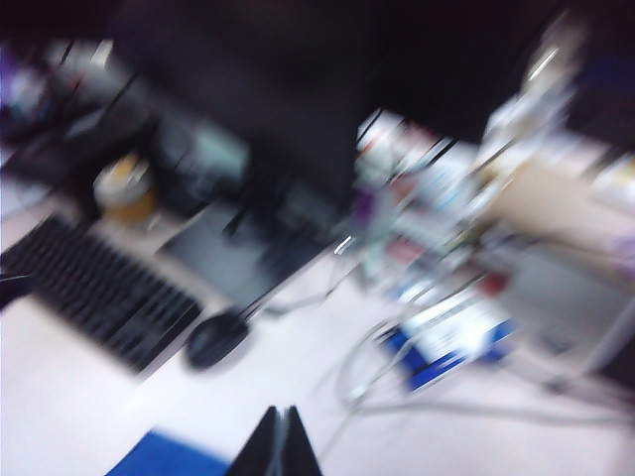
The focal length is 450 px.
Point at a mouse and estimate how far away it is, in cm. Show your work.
Location: (215, 338)
Endpoints: (186, 363), (241, 315)
Apparent size = sqrt((241 - 186)^2 + (363 - 315)^2) = 73 px
True size ≈ 10.5 cm
Distance from the camera = focal length * true size / apparent size = 450 * 10.5 / 73 = 64.7 cm
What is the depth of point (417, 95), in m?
0.680
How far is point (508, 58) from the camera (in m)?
0.578
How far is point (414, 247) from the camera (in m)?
0.785
